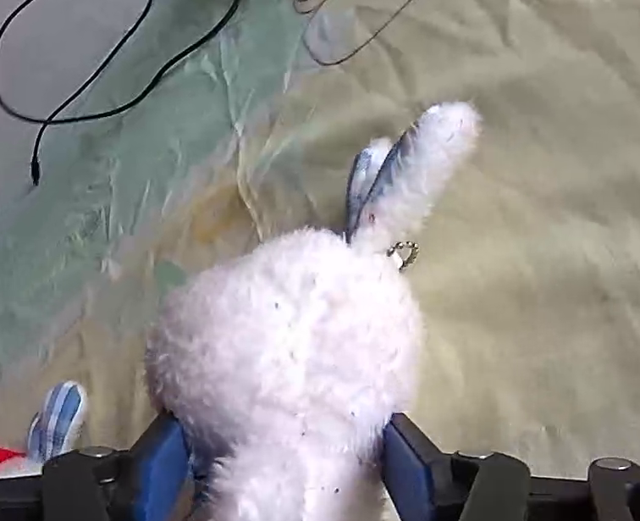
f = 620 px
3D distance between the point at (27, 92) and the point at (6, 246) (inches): 5.9
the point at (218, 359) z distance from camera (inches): 4.8
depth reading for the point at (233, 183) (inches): 10.6
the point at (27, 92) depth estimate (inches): 21.9
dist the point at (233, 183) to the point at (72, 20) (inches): 13.7
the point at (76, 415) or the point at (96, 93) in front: point at (76, 415)
